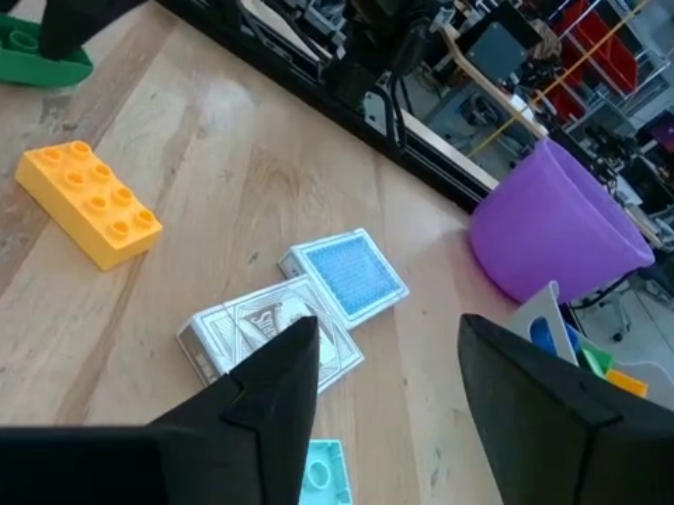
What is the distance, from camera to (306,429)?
0.09 metres

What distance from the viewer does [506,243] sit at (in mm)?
484

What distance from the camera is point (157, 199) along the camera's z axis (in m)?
0.27

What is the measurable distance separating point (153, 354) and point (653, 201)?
185.83 inches

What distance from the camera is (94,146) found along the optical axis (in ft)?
0.87

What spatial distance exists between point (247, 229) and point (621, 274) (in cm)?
38.3

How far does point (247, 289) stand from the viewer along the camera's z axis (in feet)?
0.90

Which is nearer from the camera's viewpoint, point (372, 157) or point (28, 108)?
point (28, 108)

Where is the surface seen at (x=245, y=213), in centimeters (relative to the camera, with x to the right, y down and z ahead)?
(-6.3, -2.7, 31.5)

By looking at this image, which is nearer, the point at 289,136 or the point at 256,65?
the point at 289,136

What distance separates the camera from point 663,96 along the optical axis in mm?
4346

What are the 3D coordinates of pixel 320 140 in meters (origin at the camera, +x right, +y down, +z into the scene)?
(-0.016, -0.111, 0.455)

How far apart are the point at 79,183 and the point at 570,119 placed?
4364 mm

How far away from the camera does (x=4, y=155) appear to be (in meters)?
0.23

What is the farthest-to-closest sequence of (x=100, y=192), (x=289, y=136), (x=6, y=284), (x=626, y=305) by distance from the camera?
(x=626, y=305) → (x=289, y=136) → (x=100, y=192) → (x=6, y=284)

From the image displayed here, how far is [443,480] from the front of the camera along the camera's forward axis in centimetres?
28.2
